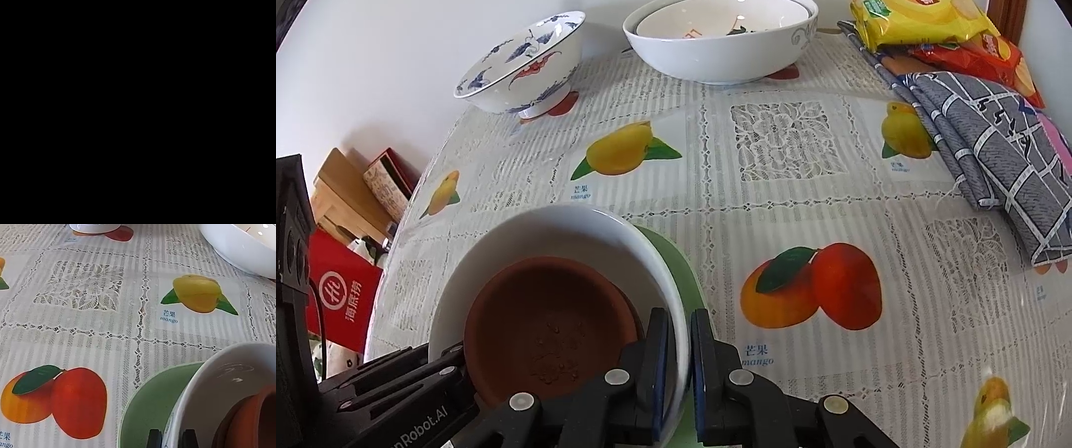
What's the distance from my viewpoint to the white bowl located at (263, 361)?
The estimated depth of the white bowl located at (263, 361) from the camera is 11.5cm.
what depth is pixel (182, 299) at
The z-distance from the camera to pixel (182, 299) is 21.5cm.
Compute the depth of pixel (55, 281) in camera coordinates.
Looking through the camera, pixel (55, 281) is about 21.1cm away.
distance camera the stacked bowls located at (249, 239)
From the viewpoint of this photo, the stacked bowls located at (249, 239) is 21.4cm away.
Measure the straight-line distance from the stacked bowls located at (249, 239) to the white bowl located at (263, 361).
The stacked bowls located at (249, 239) and the white bowl located at (263, 361) are 17.1cm apart.
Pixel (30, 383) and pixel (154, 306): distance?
In the real scene, pixel (30, 383) and pixel (154, 306) are separated by 12.7cm, point to point.
